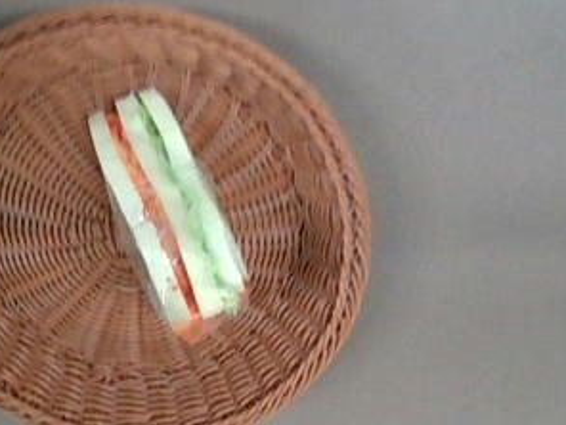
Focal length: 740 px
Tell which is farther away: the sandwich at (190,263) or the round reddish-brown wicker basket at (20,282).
the round reddish-brown wicker basket

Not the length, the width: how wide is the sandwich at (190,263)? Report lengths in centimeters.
approx. 5.1 cm

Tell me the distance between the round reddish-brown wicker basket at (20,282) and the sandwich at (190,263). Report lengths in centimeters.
approx. 17.5 cm

